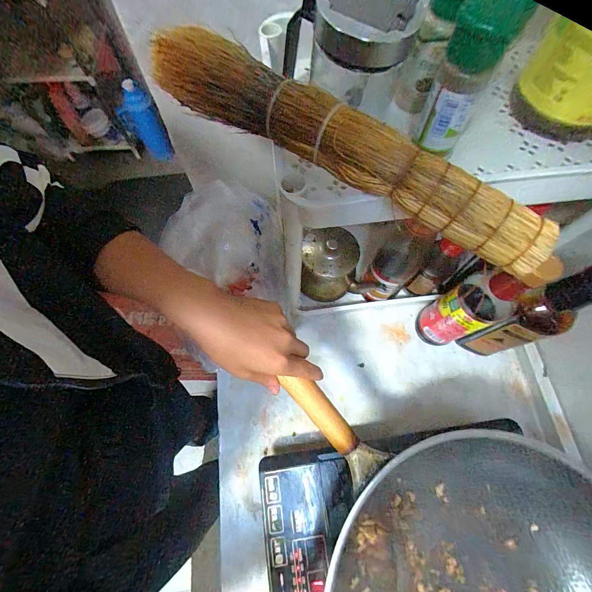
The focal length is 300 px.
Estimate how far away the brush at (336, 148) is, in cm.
20.1
